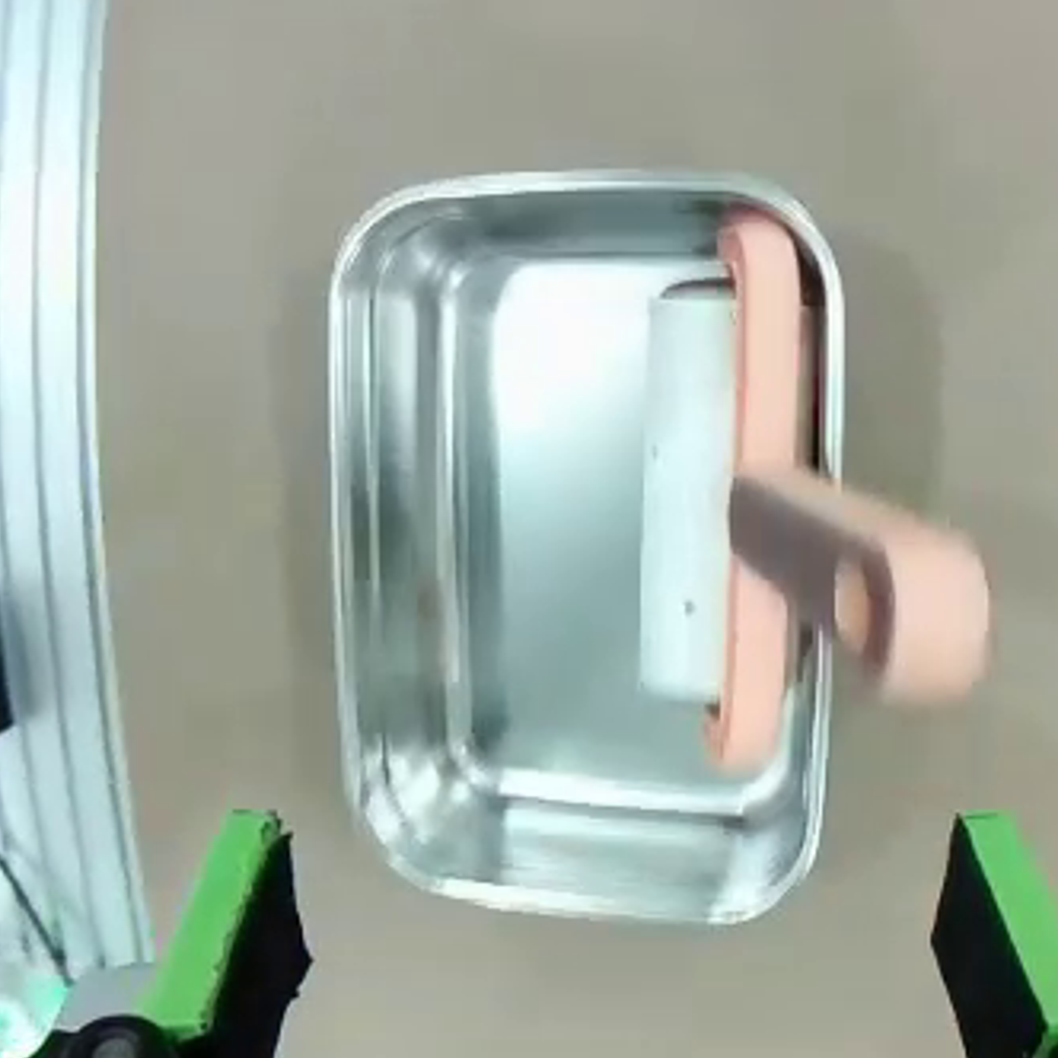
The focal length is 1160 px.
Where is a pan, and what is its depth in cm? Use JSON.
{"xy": [390, 565], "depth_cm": 31.8}
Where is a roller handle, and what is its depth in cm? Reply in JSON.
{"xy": [871, 594], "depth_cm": 16.9}
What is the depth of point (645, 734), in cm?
34.2
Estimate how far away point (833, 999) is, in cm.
34.8
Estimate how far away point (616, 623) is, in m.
0.338
